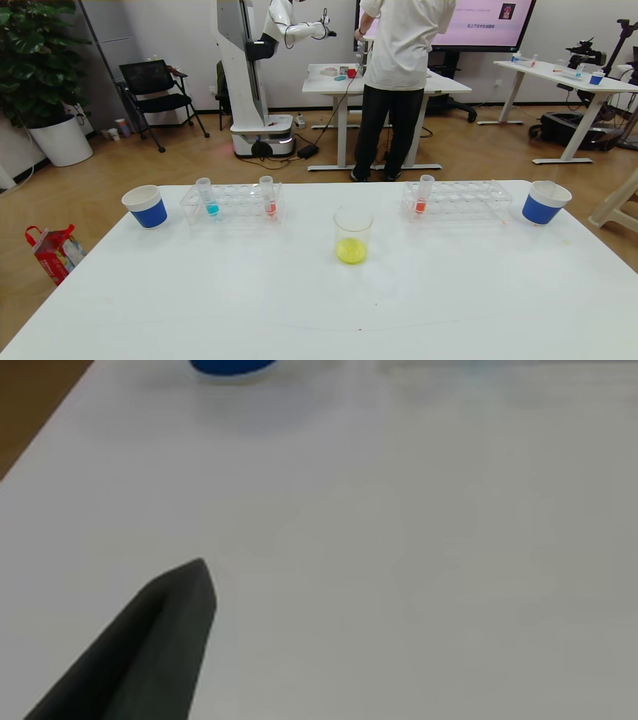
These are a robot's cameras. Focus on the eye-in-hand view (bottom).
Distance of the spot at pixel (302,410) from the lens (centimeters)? About 47.9 centimeters from the camera.
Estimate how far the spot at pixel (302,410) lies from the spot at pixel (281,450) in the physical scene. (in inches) Around 1.8 inches.
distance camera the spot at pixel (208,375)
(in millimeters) Approximately 528 millimeters.
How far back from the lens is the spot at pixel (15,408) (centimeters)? 218.9 centimeters or so.
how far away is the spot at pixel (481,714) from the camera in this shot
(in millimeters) Estimated at 278 millimeters.
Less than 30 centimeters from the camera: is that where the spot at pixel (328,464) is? no
